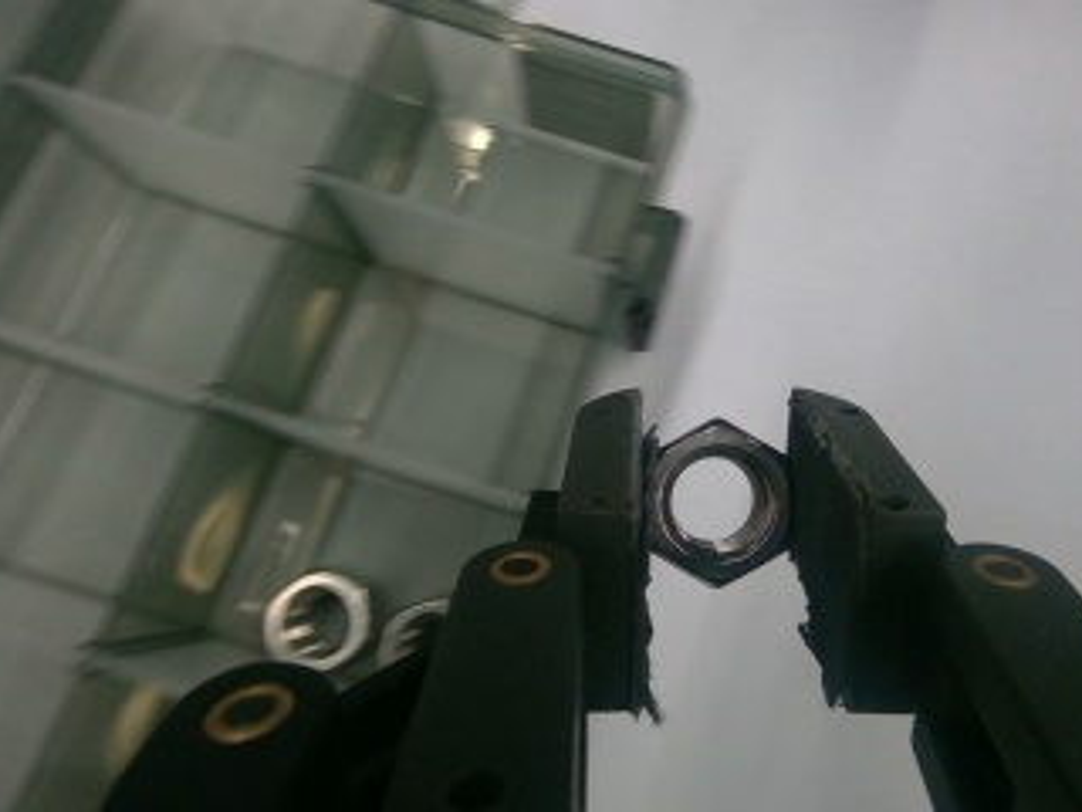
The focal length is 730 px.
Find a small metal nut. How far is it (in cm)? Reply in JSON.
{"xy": [316, 614], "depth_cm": 16.2}
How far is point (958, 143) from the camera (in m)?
0.203
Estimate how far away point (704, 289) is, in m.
0.188
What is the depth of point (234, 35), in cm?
19.6
